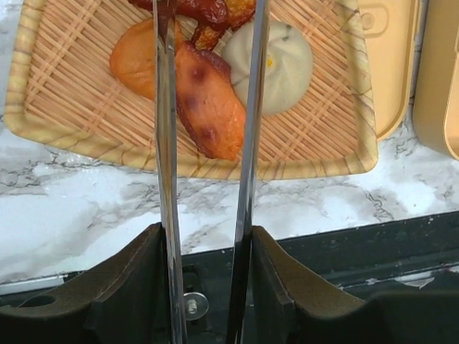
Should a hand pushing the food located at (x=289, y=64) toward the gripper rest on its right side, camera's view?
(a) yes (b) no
a
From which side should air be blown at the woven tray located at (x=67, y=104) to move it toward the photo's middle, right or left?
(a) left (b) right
a
